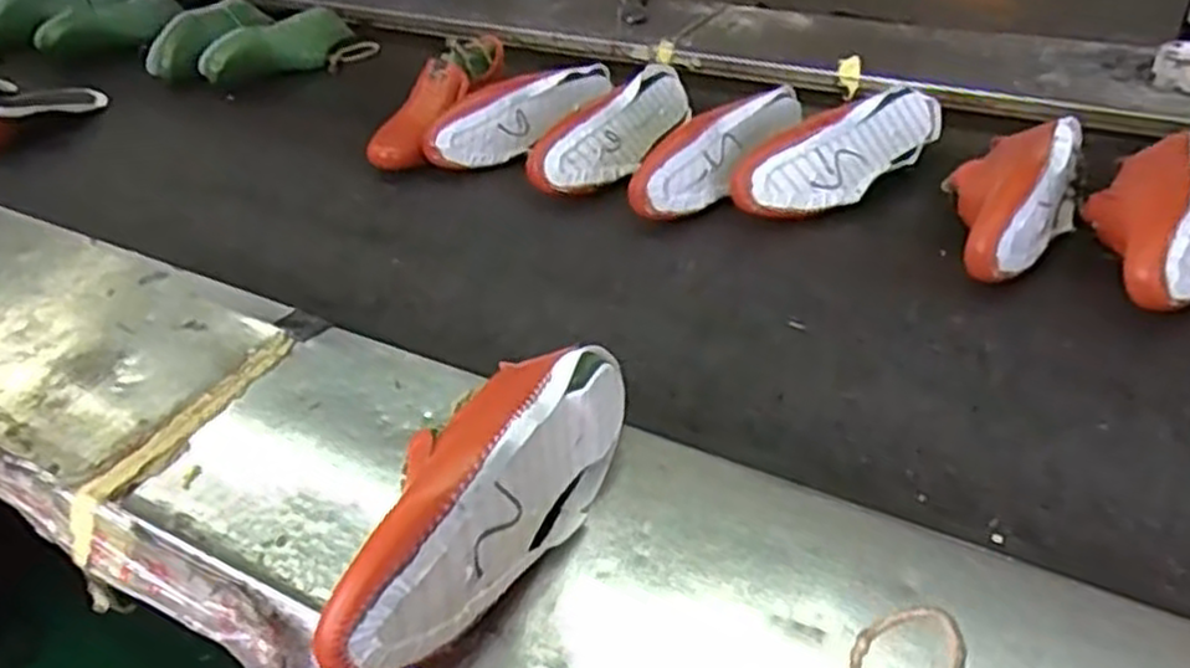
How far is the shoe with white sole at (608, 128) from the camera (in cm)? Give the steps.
Opposite edges: (533, 185), (684, 87)
True span parallel to the image plane: about 20.8 cm
Span in the image = sqrt((684 - 533)^2 + (185 - 87)^2) = 180 px
Focal length: about 890 px
Depth = focal length * true span / span in the image = 890 * 20.8 / 180 = 102.8 cm
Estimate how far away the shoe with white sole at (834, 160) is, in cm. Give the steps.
Opposite edges: (730, 197), (941, 121)
True span parallel to the image plane: about 23.4 cm
Span in the image = sqrt((941 - 730)^2 + (197 - 121)^2) = 224 px
Depth = focal length * true span / span in the image = 890 * 23.4 / 224 = 93.0 cm
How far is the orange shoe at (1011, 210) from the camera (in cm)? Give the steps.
Opposite edges: (1011, 134), (1011, 278)
True span parallel to the image plane: about 13.5 cm
Span in the image = 278 - 134 = 144 px
Depth = focal length * true span / span in the image = 890 * 13.5 / 144 = 83.4 cm
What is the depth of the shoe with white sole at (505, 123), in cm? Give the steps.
Opposite edges: (426, 159), (608, 69)
True span parallel to the image plane: about 25.1 cm
Span in the image = sqrt((608 - 426)^2 + (159 - 69)^2) = 203 px
Depth = focal length * true span / span in the image = 890 * 25.1 / 203 = 110.0 cm
